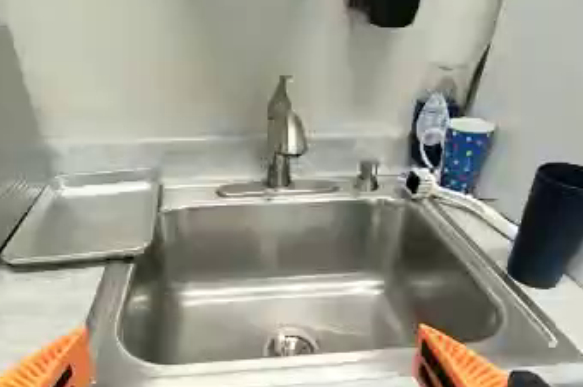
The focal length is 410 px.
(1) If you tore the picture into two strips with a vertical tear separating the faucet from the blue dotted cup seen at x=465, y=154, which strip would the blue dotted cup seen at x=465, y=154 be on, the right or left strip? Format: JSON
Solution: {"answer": "right"}
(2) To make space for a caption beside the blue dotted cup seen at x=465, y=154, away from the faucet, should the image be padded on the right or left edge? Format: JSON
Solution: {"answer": "right"}
